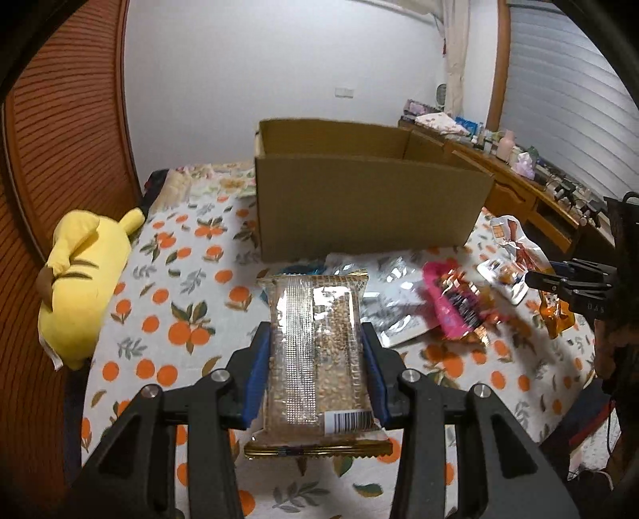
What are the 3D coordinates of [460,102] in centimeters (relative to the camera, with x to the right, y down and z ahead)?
(124.3, -142.4, 151.9)

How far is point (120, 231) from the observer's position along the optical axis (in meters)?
0.47

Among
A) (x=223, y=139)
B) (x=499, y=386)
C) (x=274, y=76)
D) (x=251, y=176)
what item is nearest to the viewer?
(x=499, y=386)

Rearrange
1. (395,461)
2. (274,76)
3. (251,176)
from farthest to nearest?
1. (274,76)
2. (251,176)
3. (395,461)

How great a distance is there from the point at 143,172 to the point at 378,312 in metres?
2.34

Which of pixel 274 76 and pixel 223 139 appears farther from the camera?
pixel 223 139

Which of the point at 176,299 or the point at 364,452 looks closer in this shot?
the point at 364,452

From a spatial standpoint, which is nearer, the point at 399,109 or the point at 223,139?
the point at 223,139

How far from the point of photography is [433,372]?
0.601 feet

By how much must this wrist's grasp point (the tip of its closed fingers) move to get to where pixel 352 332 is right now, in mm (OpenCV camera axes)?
(16, -4, -23)

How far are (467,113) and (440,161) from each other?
200.2 cm

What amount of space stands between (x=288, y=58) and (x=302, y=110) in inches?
19.44

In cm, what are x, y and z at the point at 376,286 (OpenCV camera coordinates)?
(5.7, 2.1, 23.3)

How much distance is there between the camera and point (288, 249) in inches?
10.48

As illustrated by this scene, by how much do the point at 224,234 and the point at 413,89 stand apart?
7.990ft

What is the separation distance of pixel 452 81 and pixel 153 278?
7.872ft

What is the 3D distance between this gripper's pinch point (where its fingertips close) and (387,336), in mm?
98

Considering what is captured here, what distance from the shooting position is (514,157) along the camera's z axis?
111.9cm

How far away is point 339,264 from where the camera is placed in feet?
0.83

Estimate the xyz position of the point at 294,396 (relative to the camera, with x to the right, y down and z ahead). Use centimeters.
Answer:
(-1.0, 5.2, 8.7)

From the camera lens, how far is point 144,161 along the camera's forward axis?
1609 mm

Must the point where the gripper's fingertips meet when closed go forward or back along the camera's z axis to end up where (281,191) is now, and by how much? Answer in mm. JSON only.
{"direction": "forward", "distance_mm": 86}

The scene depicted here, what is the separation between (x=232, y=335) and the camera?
0.658 ft

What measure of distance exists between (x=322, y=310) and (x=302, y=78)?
6.956 feet

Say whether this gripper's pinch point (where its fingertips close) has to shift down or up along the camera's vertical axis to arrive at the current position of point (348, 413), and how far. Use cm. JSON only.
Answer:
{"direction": "down", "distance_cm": 2.3}

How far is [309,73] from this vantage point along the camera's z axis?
1.55m

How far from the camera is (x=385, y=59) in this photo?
1.54 m
